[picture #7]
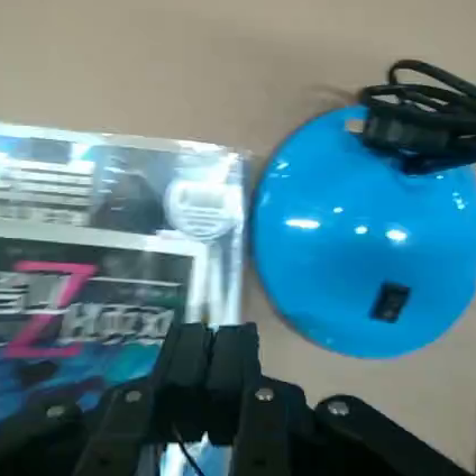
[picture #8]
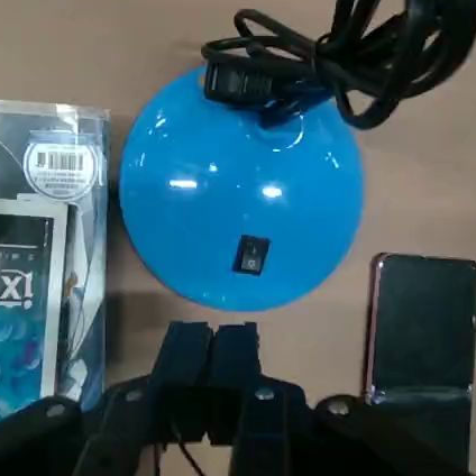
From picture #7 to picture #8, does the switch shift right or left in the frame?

left

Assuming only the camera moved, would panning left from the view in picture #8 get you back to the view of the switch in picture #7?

yes

